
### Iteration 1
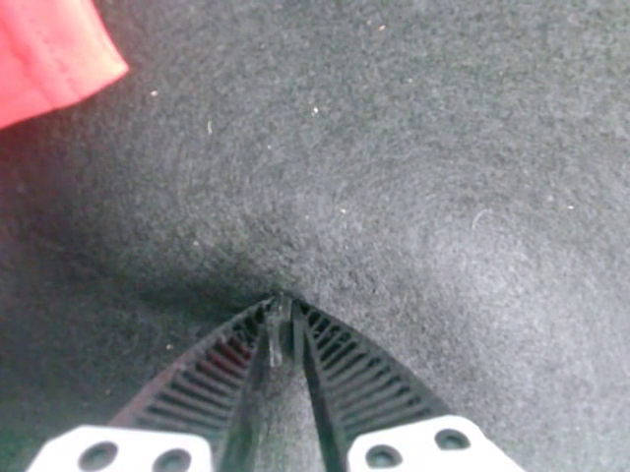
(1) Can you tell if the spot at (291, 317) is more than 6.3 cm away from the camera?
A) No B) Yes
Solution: B

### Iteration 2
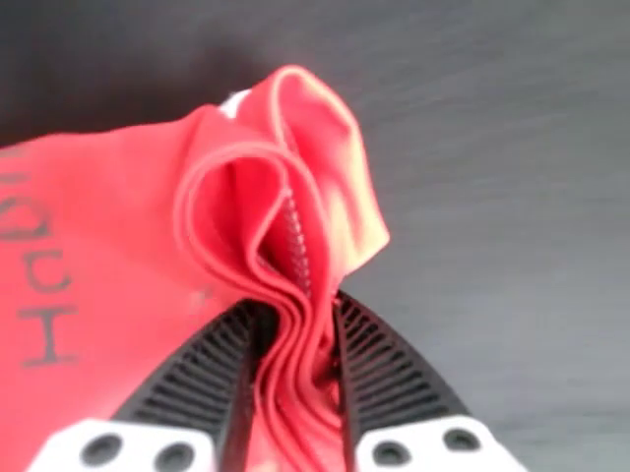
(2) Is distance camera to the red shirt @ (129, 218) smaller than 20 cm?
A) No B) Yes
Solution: B
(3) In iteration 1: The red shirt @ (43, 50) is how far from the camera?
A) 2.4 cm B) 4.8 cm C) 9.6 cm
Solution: C
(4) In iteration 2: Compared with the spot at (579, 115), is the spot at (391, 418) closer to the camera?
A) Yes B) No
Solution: A
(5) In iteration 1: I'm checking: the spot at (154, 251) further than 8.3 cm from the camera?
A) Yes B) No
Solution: A
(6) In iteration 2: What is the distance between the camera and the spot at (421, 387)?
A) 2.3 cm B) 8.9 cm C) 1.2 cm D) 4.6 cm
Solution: B
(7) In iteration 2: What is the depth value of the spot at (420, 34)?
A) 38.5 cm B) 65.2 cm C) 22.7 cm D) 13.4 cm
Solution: D
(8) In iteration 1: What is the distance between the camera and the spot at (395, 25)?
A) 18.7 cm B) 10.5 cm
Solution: B
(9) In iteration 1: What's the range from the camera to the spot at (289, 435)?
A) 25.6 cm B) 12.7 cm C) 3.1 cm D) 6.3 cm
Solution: B
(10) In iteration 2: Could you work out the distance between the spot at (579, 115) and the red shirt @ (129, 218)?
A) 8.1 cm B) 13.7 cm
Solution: B
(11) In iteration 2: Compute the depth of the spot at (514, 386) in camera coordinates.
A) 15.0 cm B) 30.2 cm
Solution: A
